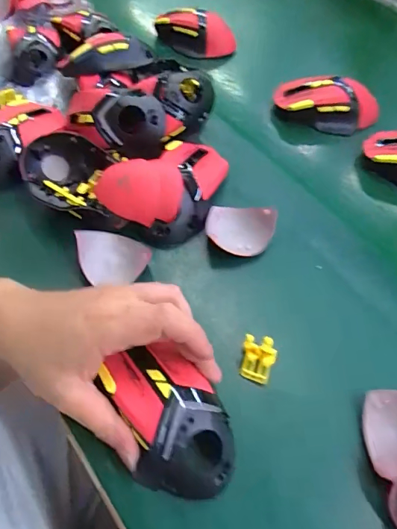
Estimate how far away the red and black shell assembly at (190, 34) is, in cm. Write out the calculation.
Endpoints: (155, 31), (234, 36)
Actual size ≈ 10.7 cm
Size in pixels = √((234 - 155)² + (36 - 31)²) = 79 px
Focal length ≈ 420 px
Distance from the camera = focal length · actual size / size in pixels = 420 · 10.7 / 79 = 56.9 cm
